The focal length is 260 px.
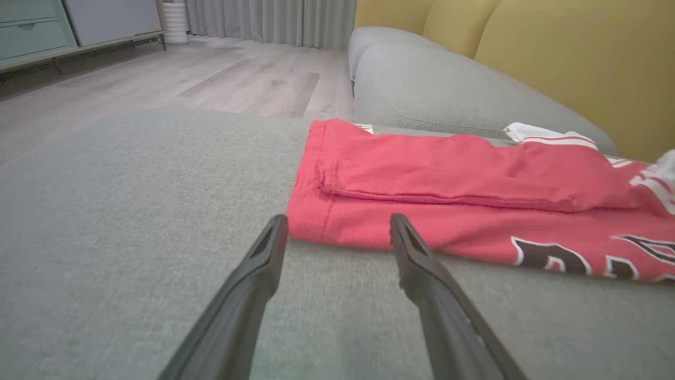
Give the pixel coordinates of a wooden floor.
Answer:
(221,79)

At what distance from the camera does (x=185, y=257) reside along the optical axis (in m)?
0.151

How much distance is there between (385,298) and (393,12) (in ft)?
9.000

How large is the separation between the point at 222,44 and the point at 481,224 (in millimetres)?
3396

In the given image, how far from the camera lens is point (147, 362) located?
11.0cm

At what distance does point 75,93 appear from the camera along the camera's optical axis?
1307mm

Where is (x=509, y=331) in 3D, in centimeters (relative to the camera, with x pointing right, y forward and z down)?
(9.0, 13.1, 6.8)

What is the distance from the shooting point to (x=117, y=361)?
10.9 cm

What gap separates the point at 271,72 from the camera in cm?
200.9

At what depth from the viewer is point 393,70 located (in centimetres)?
78.2

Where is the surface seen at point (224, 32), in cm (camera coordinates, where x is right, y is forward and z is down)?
(-139.5, 312.3, -207.9)

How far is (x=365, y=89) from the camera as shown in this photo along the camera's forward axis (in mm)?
921

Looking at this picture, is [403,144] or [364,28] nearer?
[403,144]

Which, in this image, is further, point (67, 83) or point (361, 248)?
point (67, 83)

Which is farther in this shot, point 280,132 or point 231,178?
point 280,132

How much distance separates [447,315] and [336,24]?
12.008ft

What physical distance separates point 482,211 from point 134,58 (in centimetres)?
268.8

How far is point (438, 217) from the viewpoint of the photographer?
0.588 ft
